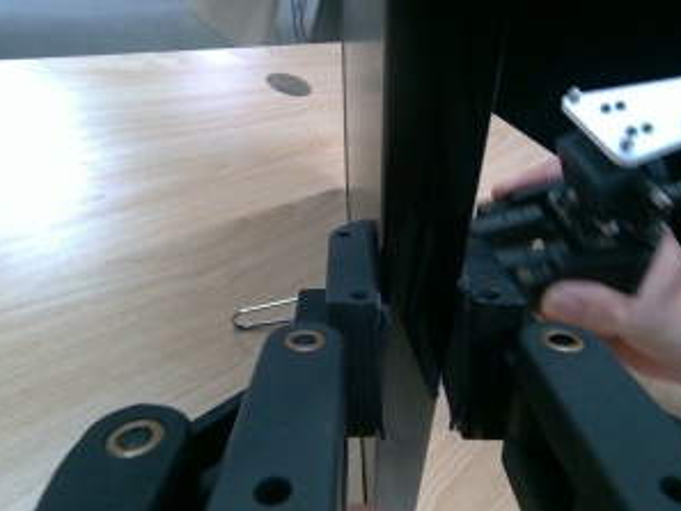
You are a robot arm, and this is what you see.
dist pixel (198, 480) to the thin panel @ (406, 246), in centimeters? Roughly is fine. Spell it out.
=> Four centimetres
If you measured straight from pixel (629, 195) to pixel (558, 438) with a ruler, what would you get, in centimeters? Roughly is fine. Spell it out.
=> Nineteen centimetres
depth from camera for the thin panel @ (406, 246)
[centimeters] Roughly is fine. Spell it out.
=> Eight centimetres
Is pixel (255, 319) nearer to the camera than pixel (76, 427), or the other way round?
=> Pixel (76, 427)
